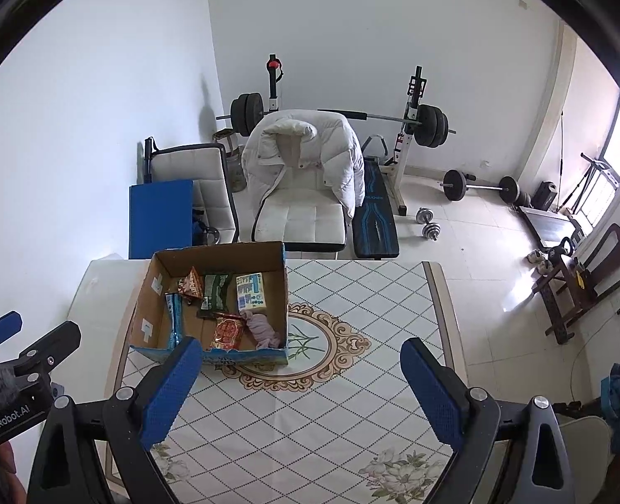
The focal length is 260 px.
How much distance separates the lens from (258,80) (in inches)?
64.15

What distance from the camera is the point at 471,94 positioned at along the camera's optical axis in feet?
4.963

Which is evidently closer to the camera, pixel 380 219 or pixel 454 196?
pixel 380 219

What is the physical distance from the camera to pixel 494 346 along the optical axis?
3.874 ft

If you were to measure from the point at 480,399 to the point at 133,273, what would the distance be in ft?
2.704

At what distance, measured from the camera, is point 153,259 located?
54.1 cm

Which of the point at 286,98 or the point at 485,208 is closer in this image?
the point at 286,98

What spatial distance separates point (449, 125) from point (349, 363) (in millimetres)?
2179

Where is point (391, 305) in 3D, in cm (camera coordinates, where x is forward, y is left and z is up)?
(59.2, -19.9, -12.8)

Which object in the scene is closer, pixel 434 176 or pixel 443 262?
pixel 443 262

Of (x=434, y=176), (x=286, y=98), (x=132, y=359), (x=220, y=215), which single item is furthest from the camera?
(x=434, y=176)

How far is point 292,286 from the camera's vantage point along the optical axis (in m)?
0.625

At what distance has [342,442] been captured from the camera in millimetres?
392

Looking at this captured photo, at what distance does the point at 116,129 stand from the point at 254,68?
4.188 ft

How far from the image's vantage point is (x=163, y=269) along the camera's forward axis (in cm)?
58.4

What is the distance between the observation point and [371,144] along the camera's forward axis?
6.397ft

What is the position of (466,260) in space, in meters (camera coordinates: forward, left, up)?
(1.595, -1.127, -0.043)

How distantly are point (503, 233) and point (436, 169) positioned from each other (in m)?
0.876

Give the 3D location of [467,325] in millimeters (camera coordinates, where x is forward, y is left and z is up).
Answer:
(1281, -955, -426)

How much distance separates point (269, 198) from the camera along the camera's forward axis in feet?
4.238

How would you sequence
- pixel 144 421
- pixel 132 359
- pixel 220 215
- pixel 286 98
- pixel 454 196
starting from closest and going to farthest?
pixel 144 421, pixel 132 359, pixel 220 215, pixel 286 98, pixel 454 196

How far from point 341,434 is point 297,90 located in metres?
2.039

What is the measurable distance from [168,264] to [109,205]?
0.500m
